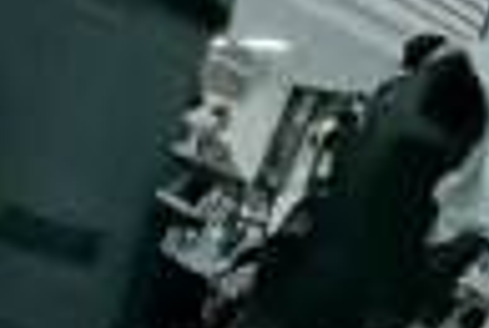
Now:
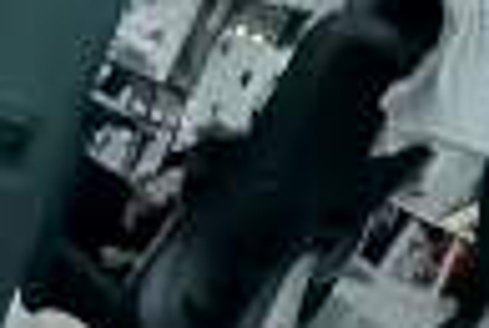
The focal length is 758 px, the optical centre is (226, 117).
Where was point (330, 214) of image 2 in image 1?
[394, 302]
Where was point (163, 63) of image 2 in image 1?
[252, 161]
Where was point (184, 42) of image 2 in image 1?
[272, 139]
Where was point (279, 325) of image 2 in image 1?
out of view
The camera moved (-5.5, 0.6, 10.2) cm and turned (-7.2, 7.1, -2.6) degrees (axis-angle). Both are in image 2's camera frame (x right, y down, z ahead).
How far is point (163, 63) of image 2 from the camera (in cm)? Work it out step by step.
Match in image 1: (252, 161)
Lens distortion: small
Without the rotation = (252, 161) rotated by (7.2, -7.1, 2.6) degrees = (158, 65)
Shift in x = 158 - 163 = -5 px, too small to triangulate
Estimated depth ≈ 602.6 cm
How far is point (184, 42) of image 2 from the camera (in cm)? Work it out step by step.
Match in image 1: (272, 139)
Lens distortion: small
Without the rotation = (272, 139) rotated by (7.2, -7.1, 2.6) degrees = (179, 43)
Shift in x = 179 - 184 = -5 px, too small to triangulate
Estimated depth ≈ 611.0 cm
